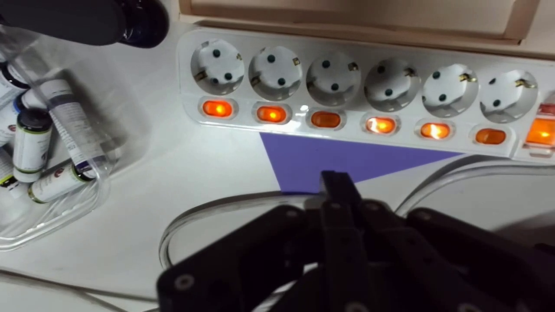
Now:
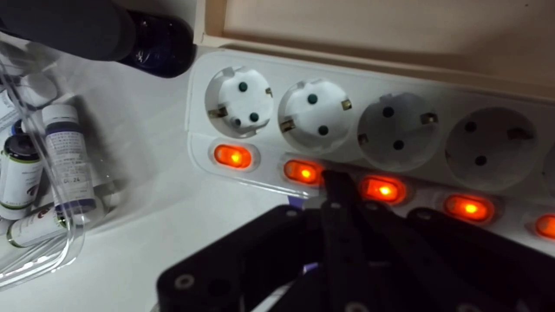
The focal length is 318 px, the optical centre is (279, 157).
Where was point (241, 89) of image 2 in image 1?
[215, 55]
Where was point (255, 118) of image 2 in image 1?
[229, 77]
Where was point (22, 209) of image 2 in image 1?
[37, 172]
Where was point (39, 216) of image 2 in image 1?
[55, 175]
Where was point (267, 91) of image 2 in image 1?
[237, 56]
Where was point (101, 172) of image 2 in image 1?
[100, 133]
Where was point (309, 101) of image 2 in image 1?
[269, 60]
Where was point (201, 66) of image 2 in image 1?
[184, 42]
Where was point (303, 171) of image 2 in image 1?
[271, 114]
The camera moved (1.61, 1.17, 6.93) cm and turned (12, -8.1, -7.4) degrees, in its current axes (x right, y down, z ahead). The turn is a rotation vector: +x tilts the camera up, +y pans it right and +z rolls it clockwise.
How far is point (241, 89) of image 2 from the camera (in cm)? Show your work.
In image 1: (215, 55)
Lens distortion: small
Corrected for the turn = (215, 55) rotated by (-12, 8.1, 7.4) degrees = (271, 122)
Shift in y = 122 - 89 = 33 px
Pixels from centre = 122 - 157 = -35 px
Depth = (focal length * move down - pixels from centre * move ahead) / shift = (318 * 1.17 - (-35) * 6.93) / 33 = (372.06 - (-242.55)) / 33 = 614.61 / 33 = 18.6 cm
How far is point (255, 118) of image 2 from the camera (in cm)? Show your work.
In image 1: (229, 77)
Lens distortion: small
Corrected for the turn = (229, 77) rotated by (-12, 8.1, 7.4) degrees = (281, 143)
Shift in x = 281 - 255 = 26 px
Pixels from centre = 281 - 279 = 2 px
Depth = (focal length * move right - pixels from centre * move ahead) / shift = (318 * 1.61 - 2 * 6.93) / 26 = (511.98 - 13.86) / 26 = 498.12 / 26 = 19.2 cm
